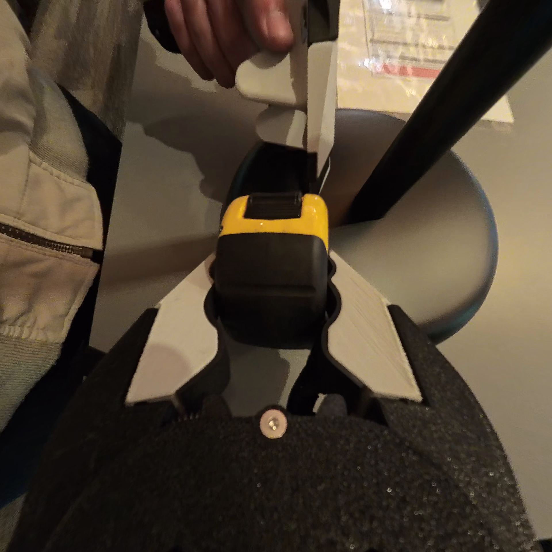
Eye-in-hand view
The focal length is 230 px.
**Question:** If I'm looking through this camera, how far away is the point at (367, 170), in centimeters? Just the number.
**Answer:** 20.6

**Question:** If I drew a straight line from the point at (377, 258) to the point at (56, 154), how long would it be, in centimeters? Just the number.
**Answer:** 27.2

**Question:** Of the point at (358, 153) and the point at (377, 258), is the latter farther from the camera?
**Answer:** No

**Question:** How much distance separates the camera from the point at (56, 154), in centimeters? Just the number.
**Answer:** 18.9

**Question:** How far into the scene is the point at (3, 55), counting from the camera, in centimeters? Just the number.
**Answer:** 14.7

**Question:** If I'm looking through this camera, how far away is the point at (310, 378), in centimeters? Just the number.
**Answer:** 17.8

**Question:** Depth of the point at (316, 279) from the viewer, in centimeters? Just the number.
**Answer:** 9.1

